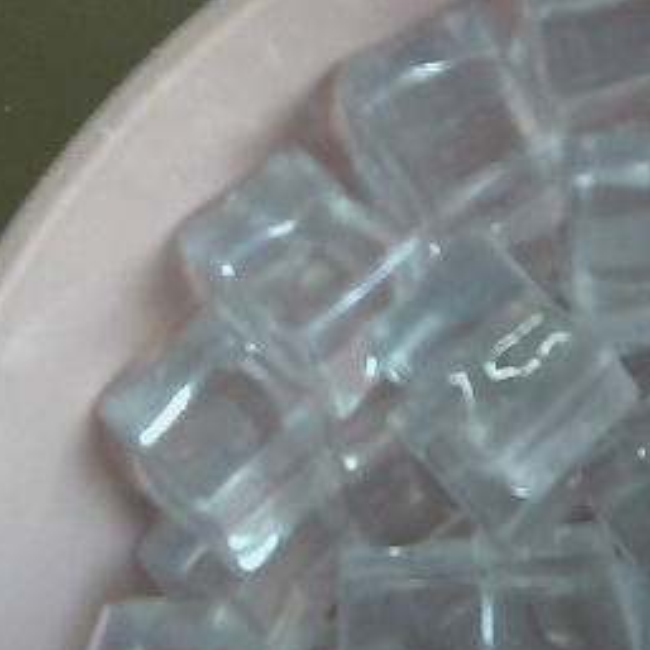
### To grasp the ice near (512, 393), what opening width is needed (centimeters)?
2.9 centimeters.

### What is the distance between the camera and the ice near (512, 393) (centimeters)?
13.9 centimeters.

